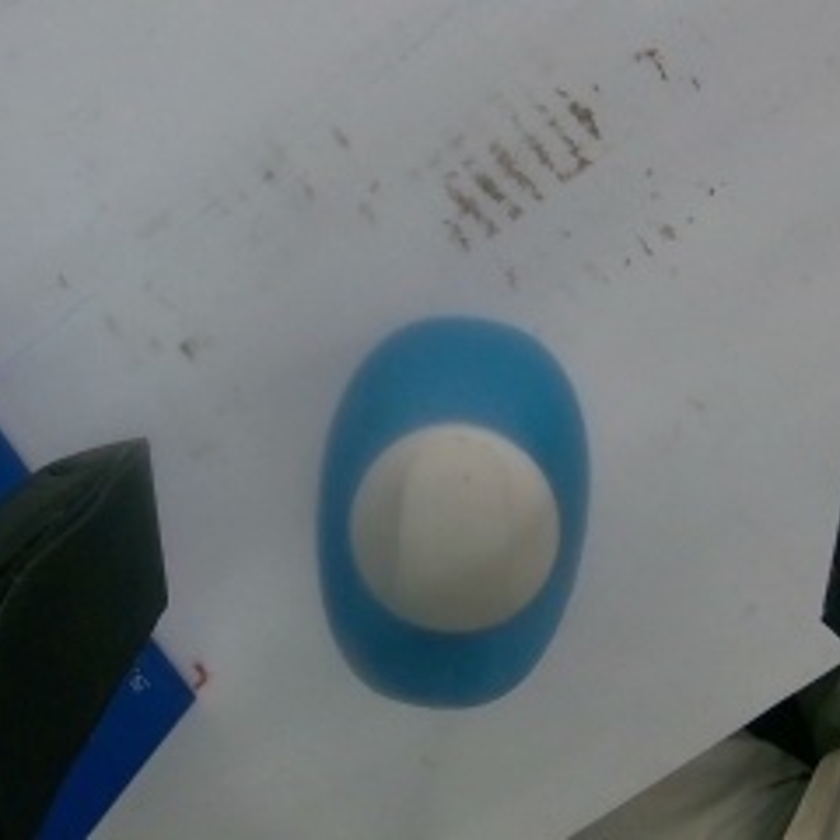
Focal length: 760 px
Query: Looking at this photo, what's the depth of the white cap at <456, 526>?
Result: 4.8 in
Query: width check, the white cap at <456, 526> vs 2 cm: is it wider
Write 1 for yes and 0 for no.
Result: 1
